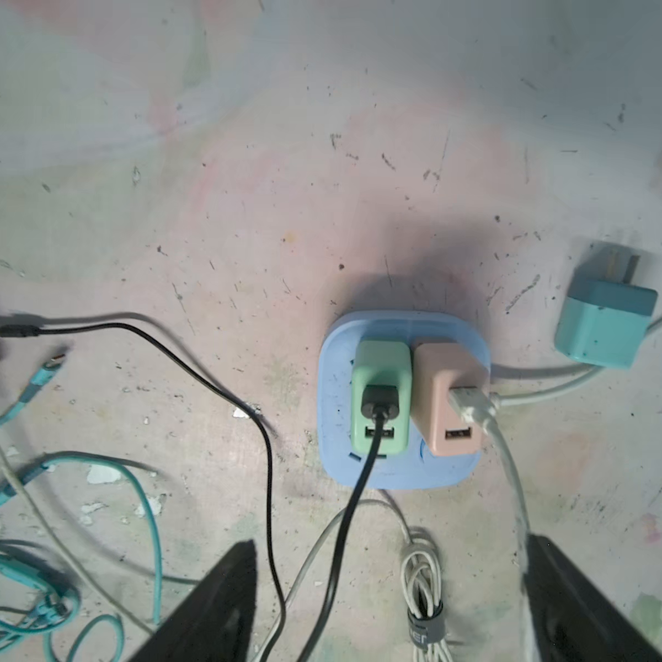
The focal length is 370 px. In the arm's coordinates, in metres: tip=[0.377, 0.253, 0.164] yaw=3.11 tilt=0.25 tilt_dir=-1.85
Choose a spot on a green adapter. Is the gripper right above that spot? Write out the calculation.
Green adapter: pixel (383, 357)
Where the gripper would land: (375, 442)
Error right in the image ≈ 0.004 m
Error up in the image ≈ 0.027 m
Image right, in the arm's axes = (cos(yaw), sin(yaw)) = (cos(3.11), sin(3.11)) = (-1.000, 0.032)
Image up, in the arm's axes = (-sin(yaw), cos(yaw)) = (-0.032, -1.000)
Move = error right × image right + error up × image up = 0.004 × (-1.000, 0.032) + 0.027 × (-0.032, -1.000) = (-0.005, -0.027) m
Goal = tip + move = (0.377, 0.253) + (-0.005, -0.027) = (0.372, 0.226) m
Length of the move = √((-0.005)² + (-0.027)²) = 0.027 m
Lined up (within 0.02 m)? 0.027 ≥ 0.02, so no
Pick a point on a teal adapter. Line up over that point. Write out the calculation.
Teal adapter: pixel (607, 313)
Where the gripper would land: (375, 442)
Error right in the image ≈ 0.133 m
Error up in the image ≈ 0.040 m
Image right, in the arm's axes = (cos(yaw), sin(yaw)) = (cos(3.11), sin(3.11)) = (-1.000, 0.032)
Image up, in the arm's axes = (-sin(yaw), cos(yaw)) = (-0.032, -1.000)
Move = error right × image right + error up × image up = 0.133 × (-1.000, 0.032) + 0.040 × (-0.032, -1.000) = (-0.134, -0.036) m
Goal = tip + move = (0.377, 0.253) + (-0.134, -0.036) = (0.243, 0.217) m
Length of the move = √((-0.134)² + (-0.036)²) = 0.139 m
Lined up before moving (within 0.02 m)? 0.139 ≥ 0.02, so no
